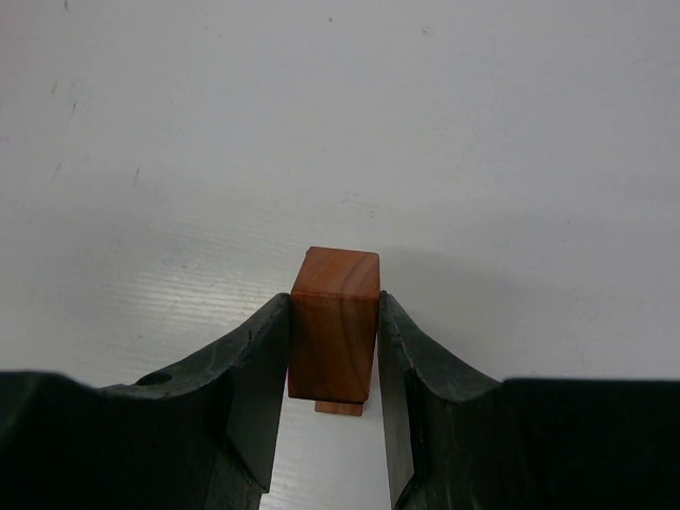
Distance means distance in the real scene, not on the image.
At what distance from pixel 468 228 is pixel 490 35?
0.584ft

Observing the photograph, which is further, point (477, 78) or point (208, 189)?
point (477, 78)

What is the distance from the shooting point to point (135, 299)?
0.29 meters

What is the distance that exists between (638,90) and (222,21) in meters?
0.35

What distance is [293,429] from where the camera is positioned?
265 millimetres

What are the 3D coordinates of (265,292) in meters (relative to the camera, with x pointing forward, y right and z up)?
(0.292, -0.058, -0.028)

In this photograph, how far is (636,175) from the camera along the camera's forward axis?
12.27 inches

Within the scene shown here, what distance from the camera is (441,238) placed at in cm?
30.1

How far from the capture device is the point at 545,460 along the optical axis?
1.19 inches

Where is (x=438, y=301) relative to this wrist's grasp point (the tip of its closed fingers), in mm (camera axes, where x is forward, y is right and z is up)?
(138, 67, -15)

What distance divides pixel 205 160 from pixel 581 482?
1.089 ft

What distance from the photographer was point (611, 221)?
30.2 cm

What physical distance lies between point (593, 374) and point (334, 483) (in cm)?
18.2

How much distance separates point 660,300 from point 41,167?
0.47m

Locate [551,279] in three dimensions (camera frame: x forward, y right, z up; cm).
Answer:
(29.0, 14.2, -1.9)

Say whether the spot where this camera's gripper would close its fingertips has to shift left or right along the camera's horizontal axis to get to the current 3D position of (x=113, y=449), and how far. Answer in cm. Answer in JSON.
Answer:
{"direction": "left", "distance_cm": 2.0}

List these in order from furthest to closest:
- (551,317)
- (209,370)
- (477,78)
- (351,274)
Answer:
1. (477,78)
2. (551,317)
3. (351,274)
4. (209,370)

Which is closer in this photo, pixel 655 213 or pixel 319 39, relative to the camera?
pixel 655 213

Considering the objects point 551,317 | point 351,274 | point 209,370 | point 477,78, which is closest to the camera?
point 209,370

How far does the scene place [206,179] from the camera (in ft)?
1.04

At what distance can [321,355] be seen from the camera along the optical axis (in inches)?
5.86

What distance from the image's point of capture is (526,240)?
0.30 m

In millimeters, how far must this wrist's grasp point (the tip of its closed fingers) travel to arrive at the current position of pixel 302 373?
28

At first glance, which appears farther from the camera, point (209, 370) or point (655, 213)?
point (655, 213)

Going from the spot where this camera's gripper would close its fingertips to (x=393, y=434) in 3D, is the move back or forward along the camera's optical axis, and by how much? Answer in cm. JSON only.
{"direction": "back", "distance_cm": 5.6}

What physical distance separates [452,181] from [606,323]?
0.475 feet

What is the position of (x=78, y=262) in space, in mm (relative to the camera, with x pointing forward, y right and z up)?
(301, -197, -7)
